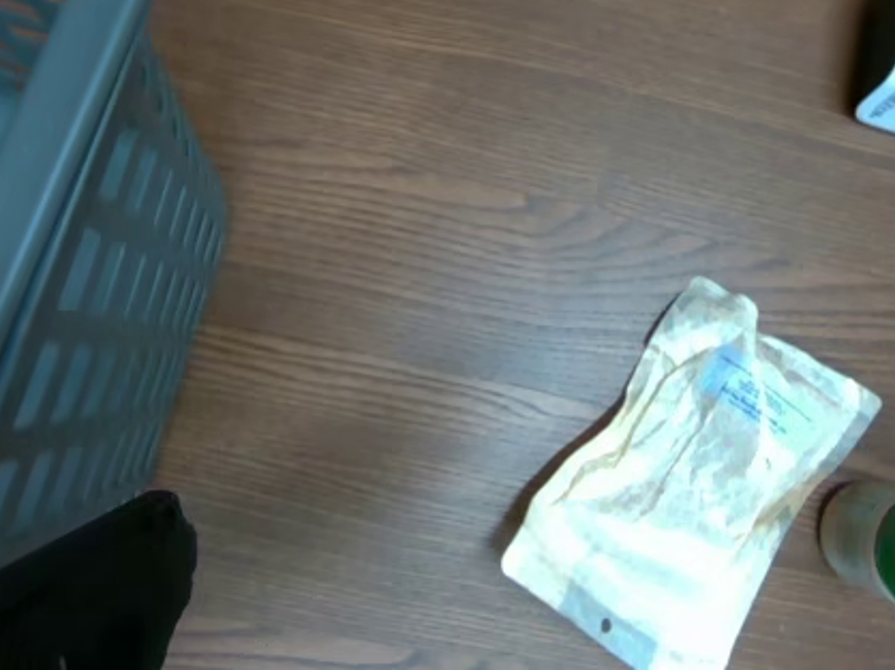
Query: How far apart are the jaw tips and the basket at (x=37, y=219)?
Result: That's about 13.6 cm.
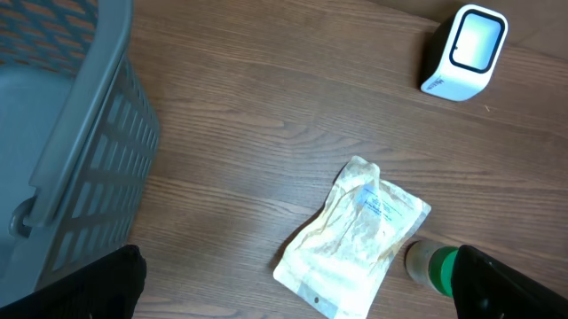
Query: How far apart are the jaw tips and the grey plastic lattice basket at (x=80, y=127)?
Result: That's about 14.1 cm.
